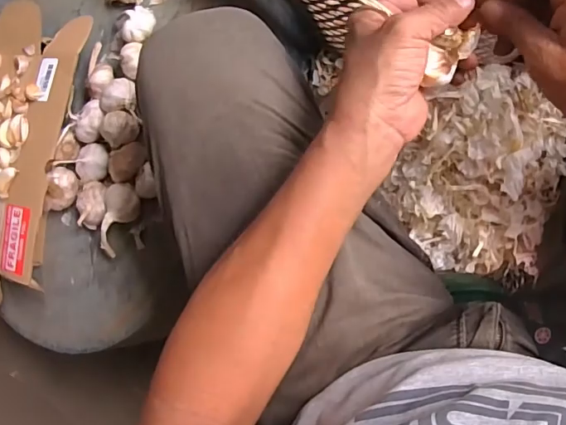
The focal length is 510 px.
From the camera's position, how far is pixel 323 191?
1.092 feet

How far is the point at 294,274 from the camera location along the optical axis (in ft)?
1.102

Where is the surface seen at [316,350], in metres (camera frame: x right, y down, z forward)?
(0.024, 0.104, 0.377)

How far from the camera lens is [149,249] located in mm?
592

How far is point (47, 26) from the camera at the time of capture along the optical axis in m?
0.620

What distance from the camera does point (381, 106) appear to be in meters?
0.319

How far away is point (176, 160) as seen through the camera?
37.5 centimetres

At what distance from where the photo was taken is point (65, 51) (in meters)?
0.538

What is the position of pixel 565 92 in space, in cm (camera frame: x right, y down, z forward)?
(17.3, -8.3, 28.2)

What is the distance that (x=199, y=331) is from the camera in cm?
33.2

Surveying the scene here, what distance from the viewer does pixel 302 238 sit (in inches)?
13.21
